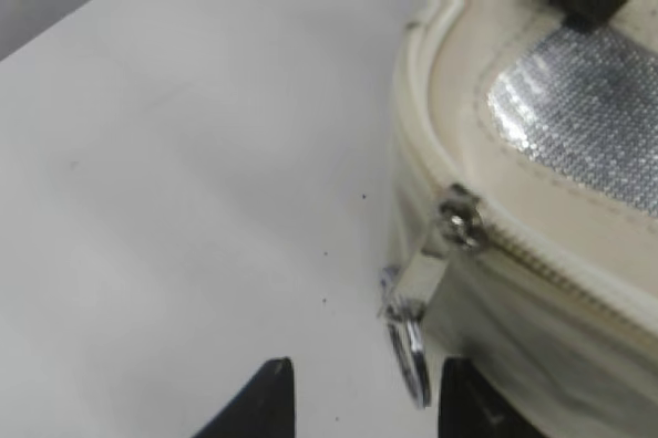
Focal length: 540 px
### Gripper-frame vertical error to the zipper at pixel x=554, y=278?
A correction of 4.1 cm up.

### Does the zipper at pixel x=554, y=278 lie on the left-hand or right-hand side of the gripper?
Pretty sure it's right.

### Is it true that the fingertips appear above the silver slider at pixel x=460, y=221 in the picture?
No.

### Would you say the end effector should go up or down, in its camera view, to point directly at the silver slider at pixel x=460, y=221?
The gripper should go up.

